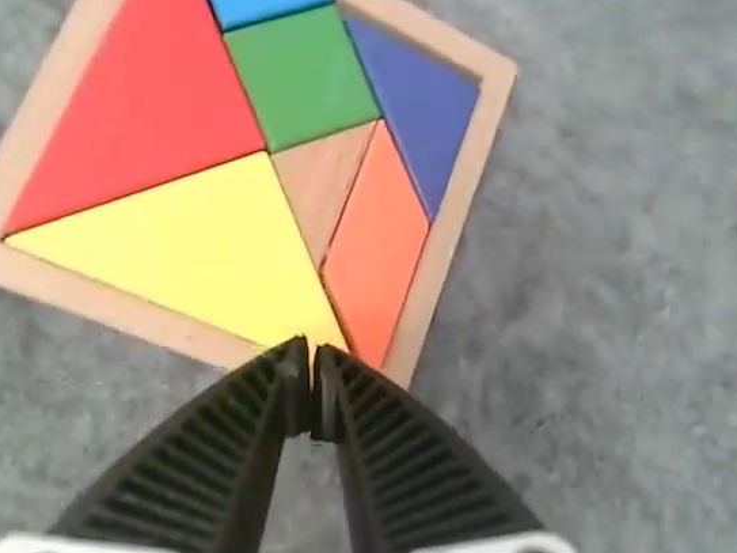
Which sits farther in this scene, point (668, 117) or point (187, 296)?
point (668, 117)

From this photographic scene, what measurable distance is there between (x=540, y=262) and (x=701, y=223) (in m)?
0.07

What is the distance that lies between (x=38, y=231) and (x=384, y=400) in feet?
0.32

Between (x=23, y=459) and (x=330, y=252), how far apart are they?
93 mm

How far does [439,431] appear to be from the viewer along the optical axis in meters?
0.10

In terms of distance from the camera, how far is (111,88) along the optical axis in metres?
0.15

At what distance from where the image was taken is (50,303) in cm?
14.6

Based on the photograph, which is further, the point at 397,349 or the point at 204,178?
the point at 397,349

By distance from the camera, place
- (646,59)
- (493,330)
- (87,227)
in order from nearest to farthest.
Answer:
(87,227) < (493,330) < (646,59)

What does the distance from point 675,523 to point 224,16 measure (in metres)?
0.21

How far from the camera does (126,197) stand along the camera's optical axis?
6.05 inches

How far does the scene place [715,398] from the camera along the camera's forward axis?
216mm

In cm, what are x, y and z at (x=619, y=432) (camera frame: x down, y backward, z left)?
(5.0, -20.4, -8.0)

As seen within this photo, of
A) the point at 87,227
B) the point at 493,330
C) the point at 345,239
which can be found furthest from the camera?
the point at 493,330

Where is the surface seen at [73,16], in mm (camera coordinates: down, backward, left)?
(-67, -154, 76)

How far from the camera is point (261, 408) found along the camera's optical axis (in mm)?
109

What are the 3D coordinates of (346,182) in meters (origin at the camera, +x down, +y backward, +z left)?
(-0.027, -0.176, 0.006)

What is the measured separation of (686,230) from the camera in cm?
21.9

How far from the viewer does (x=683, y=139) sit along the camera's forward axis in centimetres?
22.2

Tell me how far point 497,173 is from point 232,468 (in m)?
0.14

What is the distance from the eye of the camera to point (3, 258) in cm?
14.3

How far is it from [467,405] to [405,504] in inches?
4.09
